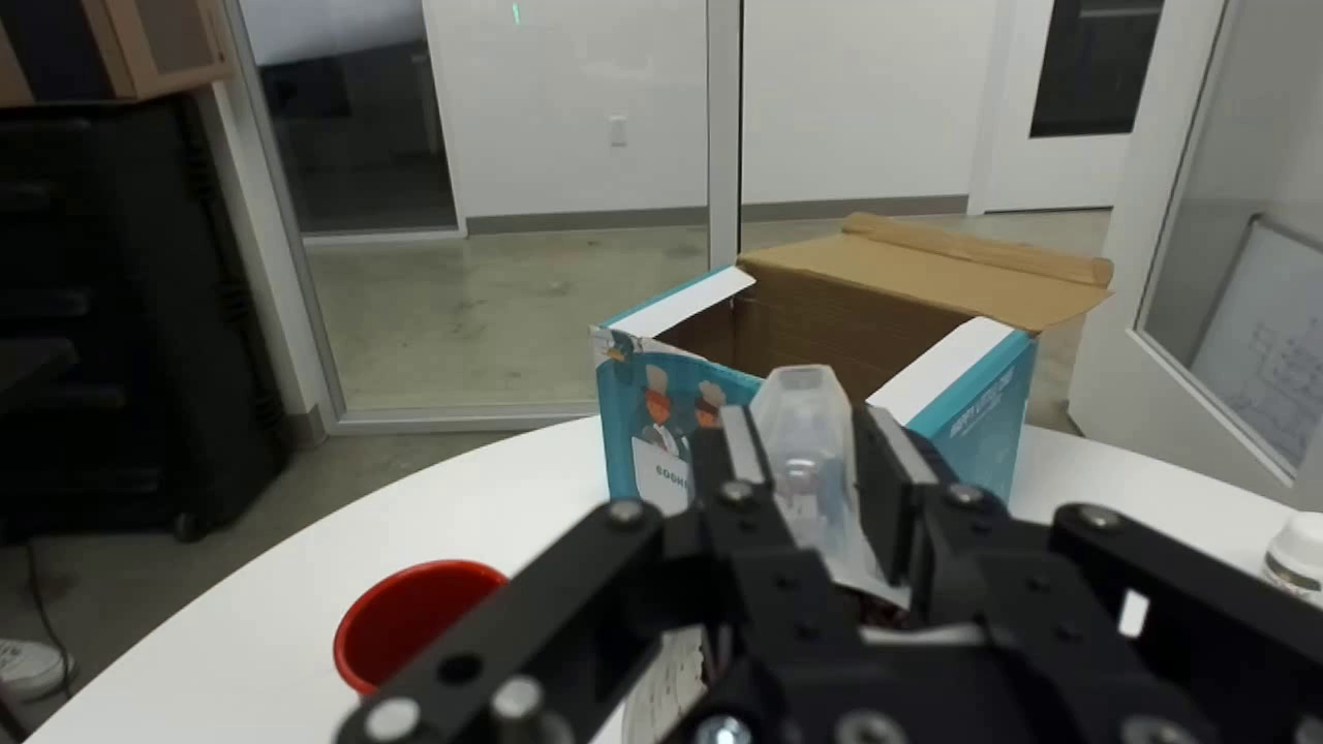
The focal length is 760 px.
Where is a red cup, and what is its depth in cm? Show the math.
Position in the image: (416, 602)
Endpoints: (337, 670), (466, 561)
Apparent size = √((466 - 337)² + (670 - 561)²) = 169 px
Physical size ≈ 8.4 cm
Depth = focal length × physical size / apparent size = 760 × 8.4 / 169 = 37.8 cm
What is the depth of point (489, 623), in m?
0.095
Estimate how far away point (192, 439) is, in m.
1.767
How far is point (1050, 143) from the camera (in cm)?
341.9
